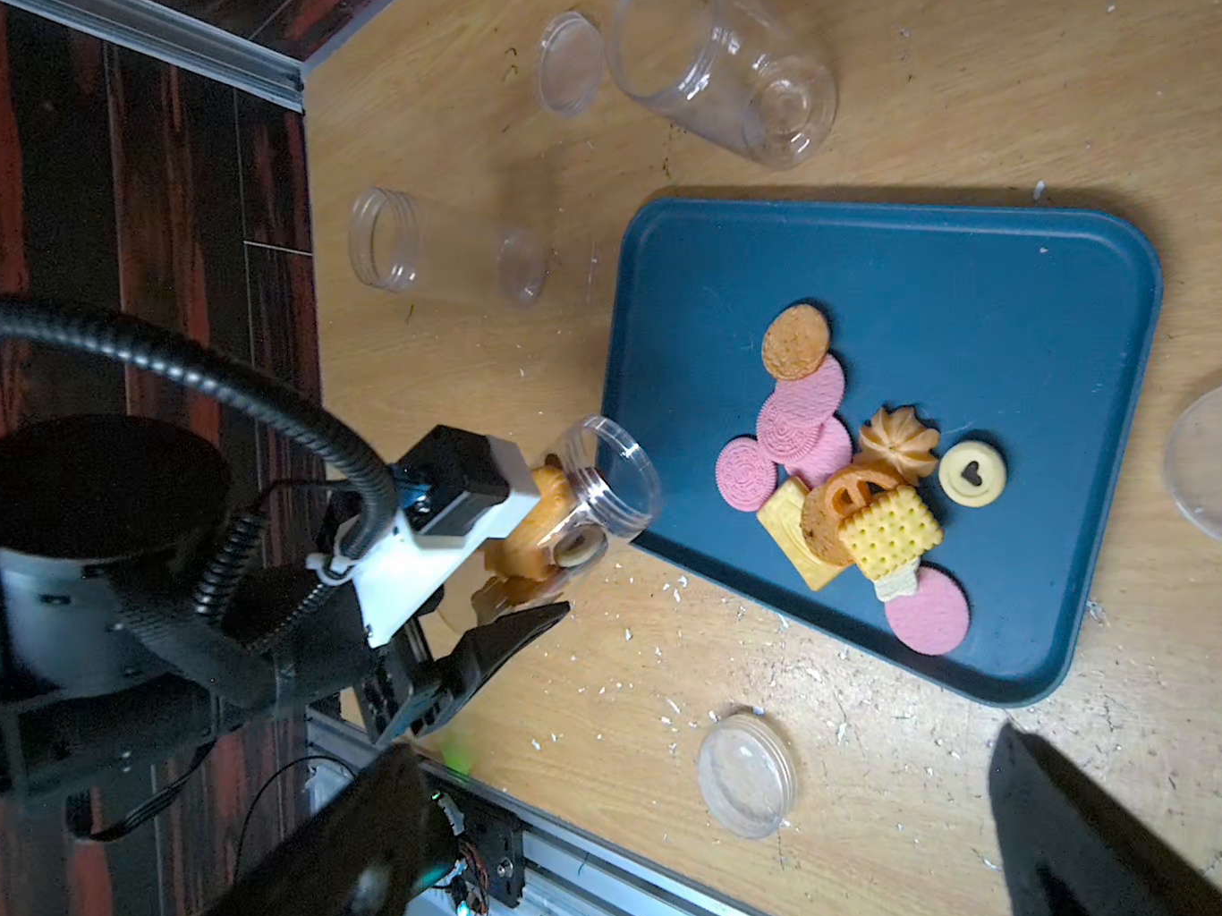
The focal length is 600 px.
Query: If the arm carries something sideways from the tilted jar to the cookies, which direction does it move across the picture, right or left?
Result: right
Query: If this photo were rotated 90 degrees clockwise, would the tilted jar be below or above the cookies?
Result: above
